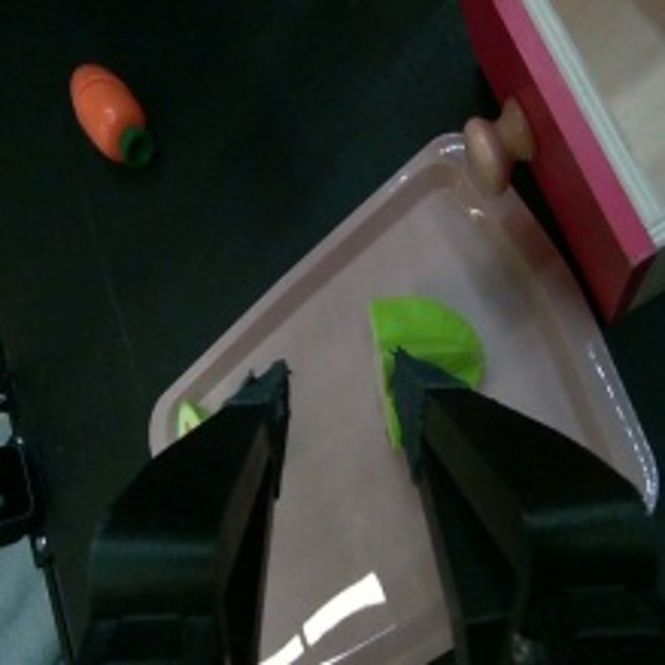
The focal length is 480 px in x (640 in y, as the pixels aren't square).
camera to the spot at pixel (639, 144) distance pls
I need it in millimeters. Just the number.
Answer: 201
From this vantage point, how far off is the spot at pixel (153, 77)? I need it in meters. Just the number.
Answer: 0.352
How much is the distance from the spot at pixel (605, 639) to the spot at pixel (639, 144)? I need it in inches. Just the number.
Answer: 7.3
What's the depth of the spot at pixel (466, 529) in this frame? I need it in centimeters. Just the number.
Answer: 11.4
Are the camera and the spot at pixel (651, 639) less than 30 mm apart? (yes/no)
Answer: No
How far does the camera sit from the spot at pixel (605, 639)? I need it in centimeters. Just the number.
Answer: 6.8
